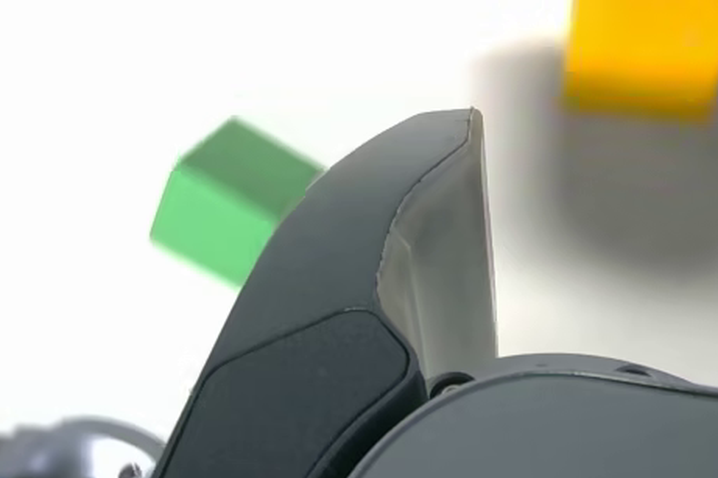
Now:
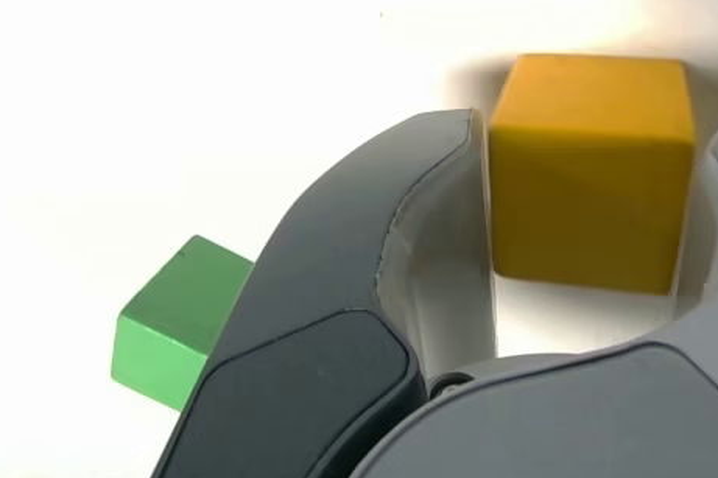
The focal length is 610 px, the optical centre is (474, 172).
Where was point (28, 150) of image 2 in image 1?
[82, 26]
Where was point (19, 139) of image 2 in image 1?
[75, 14]
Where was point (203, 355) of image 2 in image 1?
[253, 212]
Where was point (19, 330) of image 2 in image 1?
[24, 227]
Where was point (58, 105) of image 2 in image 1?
out of view
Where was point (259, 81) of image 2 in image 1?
out of view
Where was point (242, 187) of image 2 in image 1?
[294, 69]
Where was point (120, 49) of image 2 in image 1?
out of view
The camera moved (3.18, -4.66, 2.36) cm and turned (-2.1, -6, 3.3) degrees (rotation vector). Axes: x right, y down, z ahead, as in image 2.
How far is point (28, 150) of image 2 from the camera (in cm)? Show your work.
In image 1: (82, 26)
Lens distortion: small
With the camera's turn undone = (82, 26) rotated by (2.1, 6, -3.3) degrees = (156, 32)
Parallax in x = 156 - 28 = 128 px
Pixels from centre = 156 - 474 = -318 px
Depth = (focal length × move right - pixels from centre × move ahead) / parallax = (610 × 3.18 - (-318) × 2.36) / 128 = (1939.8 - (-750.48)) / 128 = 2690.28 / 128 = 21.0 cm
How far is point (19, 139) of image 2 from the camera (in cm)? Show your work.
In image 1: (75, 14)
Lens distortion: small
With the camera's turn undone = (75, 14) rotated by (2.1, 6, -3.3) degrees = (149, 21)
Parallax in x = 149 - 19 = 130 px
Pixels from centre = 149 - 474 = -325 px
Depth = (focal length × move right - pixels from centre × move ahead) / parallax = (610 × 3.18 - (-325) × 2.36) / 130 = (1939.8 - (-767)) / 130 = 2706.8 / 130 = 20.8 cm
